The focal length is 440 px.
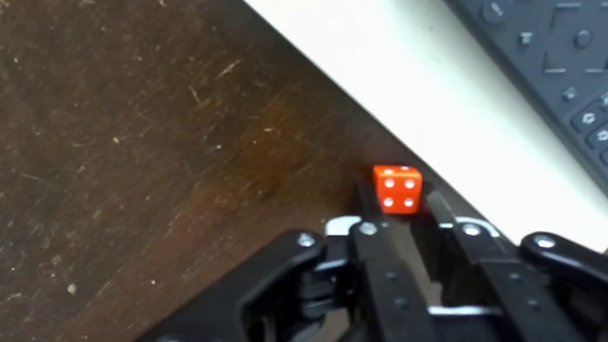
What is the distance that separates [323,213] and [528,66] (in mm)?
88

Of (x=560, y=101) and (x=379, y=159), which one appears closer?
(x=560, y=101)

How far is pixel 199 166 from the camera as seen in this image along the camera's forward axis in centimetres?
16.2

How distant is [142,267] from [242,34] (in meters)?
0.095

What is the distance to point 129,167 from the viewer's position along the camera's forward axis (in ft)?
0.524

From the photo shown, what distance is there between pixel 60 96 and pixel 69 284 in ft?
0.231

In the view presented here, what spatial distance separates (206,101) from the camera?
0.514 feet

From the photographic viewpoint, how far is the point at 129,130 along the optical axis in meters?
0.157

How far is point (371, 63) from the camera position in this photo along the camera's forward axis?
157 mm

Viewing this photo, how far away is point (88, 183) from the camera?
160mm

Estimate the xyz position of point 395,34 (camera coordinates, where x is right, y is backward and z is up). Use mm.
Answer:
(33, -155, 49)

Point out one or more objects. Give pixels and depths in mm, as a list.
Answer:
- straight-edged white slab [441, 91]: 162 mm
- cubic orange dice [398, 190]: 160 mm
- remote [589, 75]: 139 mm

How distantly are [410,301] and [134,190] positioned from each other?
11.2cm

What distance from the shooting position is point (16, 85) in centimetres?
14.9

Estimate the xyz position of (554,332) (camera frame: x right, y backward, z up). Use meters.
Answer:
(0.045, -0.079, -0.029)

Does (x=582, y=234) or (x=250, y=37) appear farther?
(x=582, y=234)

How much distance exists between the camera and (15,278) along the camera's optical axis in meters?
0.165

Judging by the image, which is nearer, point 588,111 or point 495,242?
point 495,242
